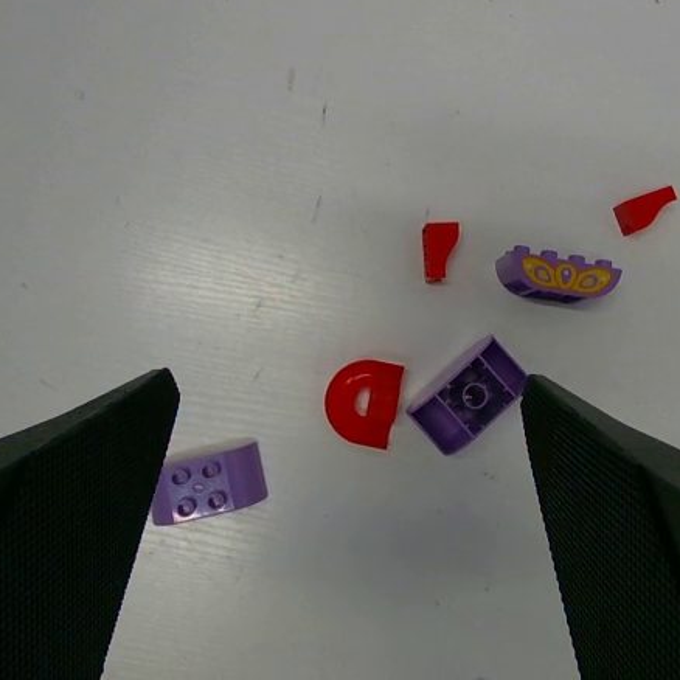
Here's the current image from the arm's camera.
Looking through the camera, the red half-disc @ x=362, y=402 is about 13.3 inches away.
